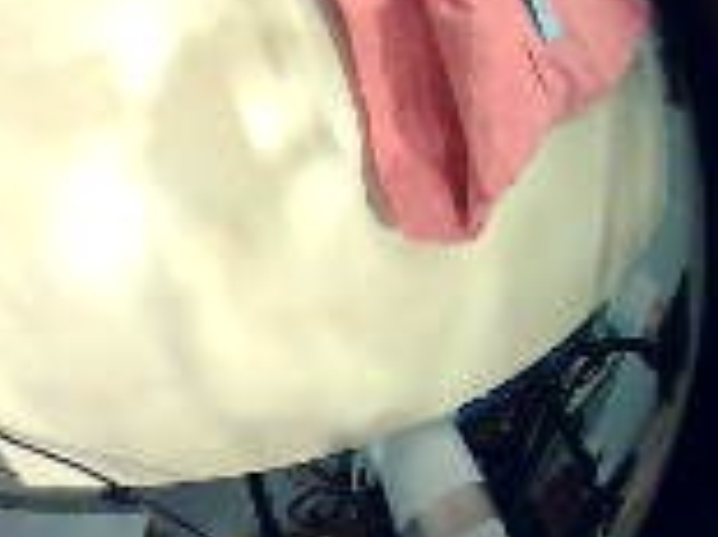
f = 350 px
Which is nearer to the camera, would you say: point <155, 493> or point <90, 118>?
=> point <90, 118>
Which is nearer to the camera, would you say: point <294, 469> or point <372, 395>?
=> point <372, 395>
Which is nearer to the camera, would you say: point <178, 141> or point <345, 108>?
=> point <178, 141>
